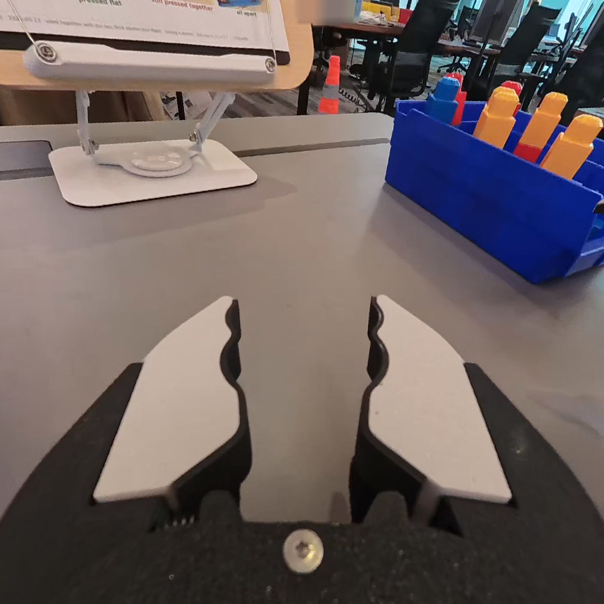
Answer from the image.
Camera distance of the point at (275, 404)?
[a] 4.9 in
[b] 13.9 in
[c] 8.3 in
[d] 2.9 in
[c] 8.3 in
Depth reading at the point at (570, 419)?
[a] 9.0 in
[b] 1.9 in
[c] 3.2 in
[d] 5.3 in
[a] 9.0 in
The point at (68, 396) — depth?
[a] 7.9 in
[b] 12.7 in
[a] 7.9 in
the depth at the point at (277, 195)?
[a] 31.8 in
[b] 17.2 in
[b] 17.2 in
